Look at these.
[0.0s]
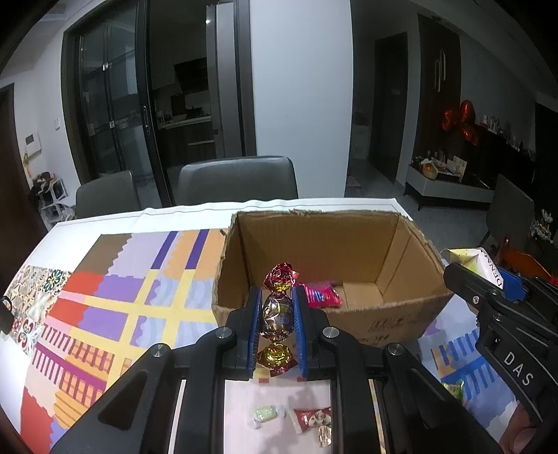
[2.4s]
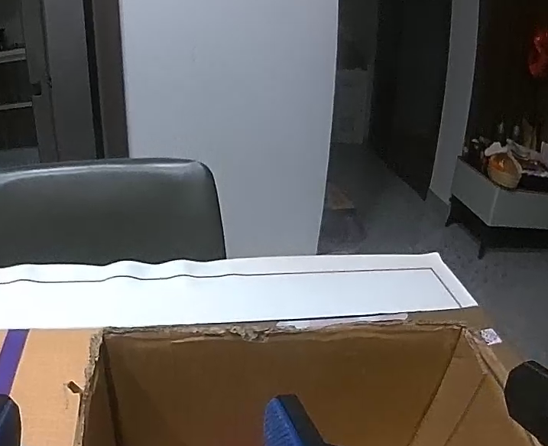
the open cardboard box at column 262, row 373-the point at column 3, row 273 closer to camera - the open cardboard box at column 262, row 373
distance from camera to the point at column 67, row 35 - 1213 millimetres
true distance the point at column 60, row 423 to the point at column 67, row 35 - 1209 millimetres
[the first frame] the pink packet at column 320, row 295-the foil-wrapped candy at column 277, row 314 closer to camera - the foil-wrapped candy
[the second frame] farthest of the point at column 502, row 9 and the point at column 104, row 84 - the point at column 502, row 9
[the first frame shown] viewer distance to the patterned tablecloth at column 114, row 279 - 371 millimetres
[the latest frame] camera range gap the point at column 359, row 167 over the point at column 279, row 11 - 2046 millimetres
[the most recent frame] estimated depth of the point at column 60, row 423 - 341 millimetres
